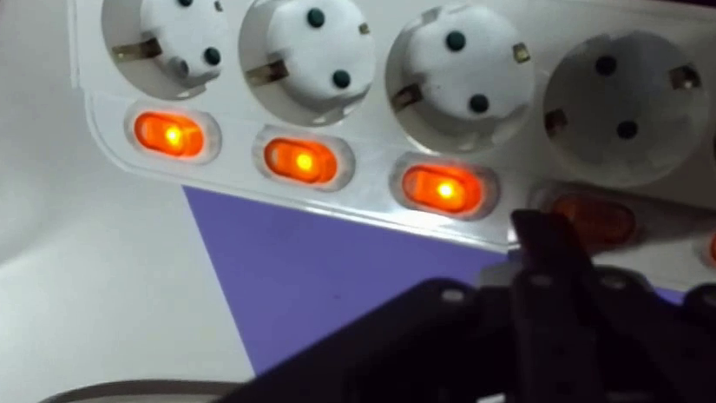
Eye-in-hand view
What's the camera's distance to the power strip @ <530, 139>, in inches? Somewhere near 6.4 in.
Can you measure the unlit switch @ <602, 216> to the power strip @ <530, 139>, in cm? approx 2.9 cm
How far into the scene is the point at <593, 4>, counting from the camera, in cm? About 14.7 cm.
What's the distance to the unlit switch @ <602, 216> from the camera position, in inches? About 6.5 in from the camera.
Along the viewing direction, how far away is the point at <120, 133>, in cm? I'd say 20.3 cm.
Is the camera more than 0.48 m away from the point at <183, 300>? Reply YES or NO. NO
